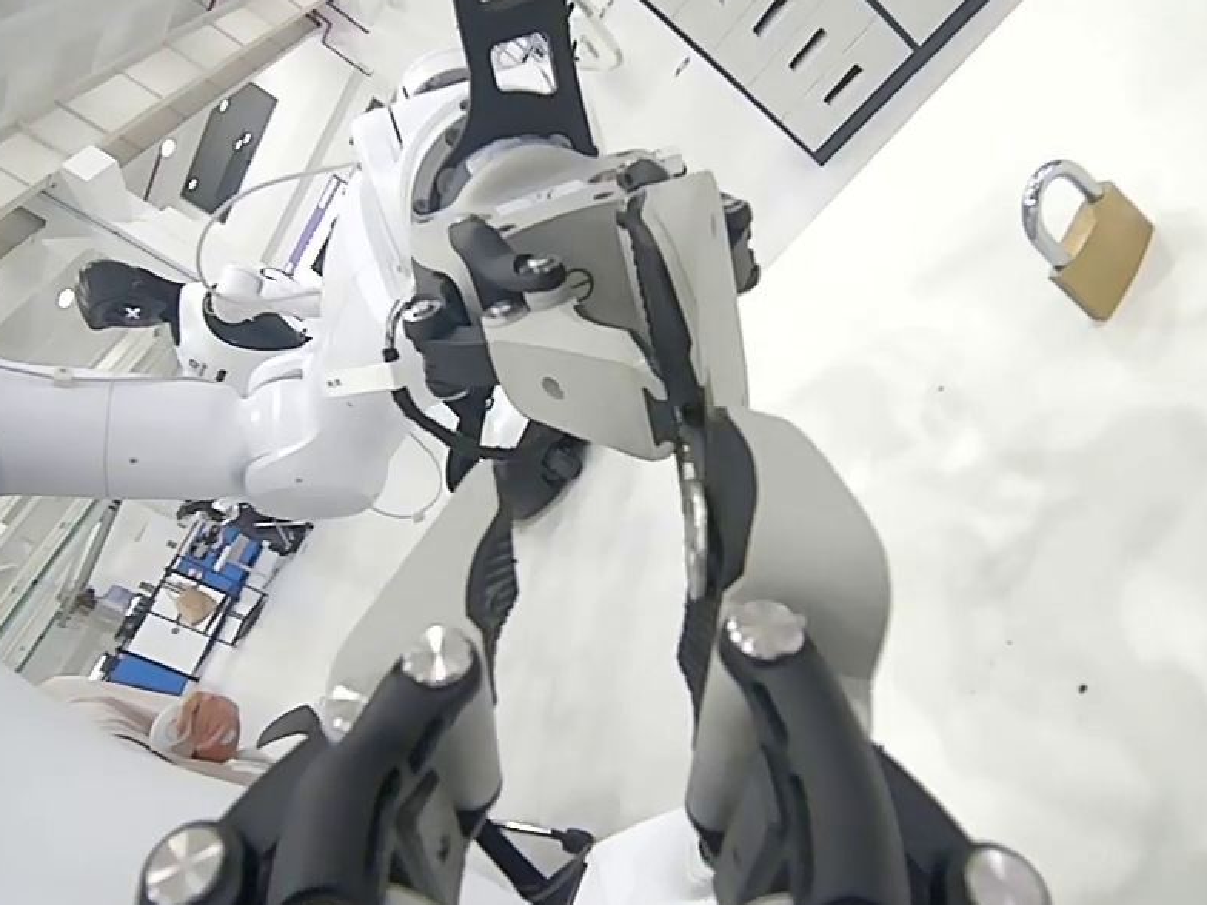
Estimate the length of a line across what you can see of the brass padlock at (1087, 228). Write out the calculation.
True span ≈ 4.2 cm
Edges: (1050, 266), (1123, 193)
Apparent span = √((1123 − 1050)² + (266 − 193)²) = 103 px
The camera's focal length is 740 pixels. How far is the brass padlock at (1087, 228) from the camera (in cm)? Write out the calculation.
Distance = focal length × true span / apparent span = 740 × 4.2 / 103 = 30.2 cm
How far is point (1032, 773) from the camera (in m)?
0.241
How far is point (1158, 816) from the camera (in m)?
0.205
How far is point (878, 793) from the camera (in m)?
0.072
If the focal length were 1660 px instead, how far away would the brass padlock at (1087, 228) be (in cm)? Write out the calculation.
Distance = focal length × true span / apparent span = 1660 × 4.2 / 103 = 67.7 cm
